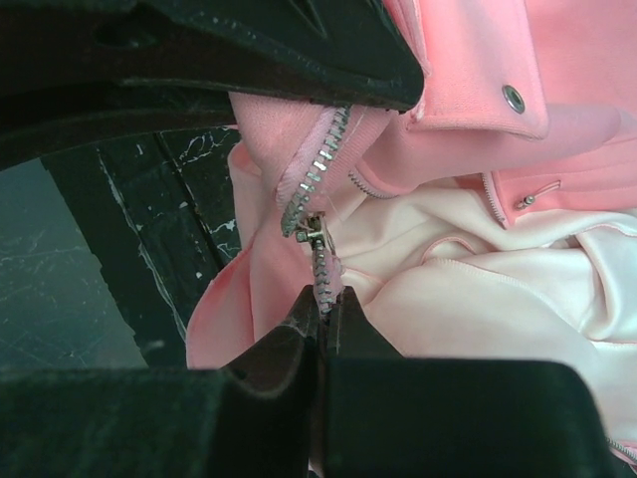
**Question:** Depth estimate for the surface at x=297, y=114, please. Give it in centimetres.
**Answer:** 9.7 centimetres

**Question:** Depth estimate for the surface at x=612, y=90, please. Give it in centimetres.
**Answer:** 36.3 centimetres

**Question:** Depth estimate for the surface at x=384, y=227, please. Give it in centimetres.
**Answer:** 42.1 centimetres

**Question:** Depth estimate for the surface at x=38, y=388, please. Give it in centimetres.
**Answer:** 3.4 centimetres

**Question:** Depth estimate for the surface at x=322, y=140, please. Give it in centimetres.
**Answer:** 9.9 centimetres

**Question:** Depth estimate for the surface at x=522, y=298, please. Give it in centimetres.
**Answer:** 38.3 centimetres

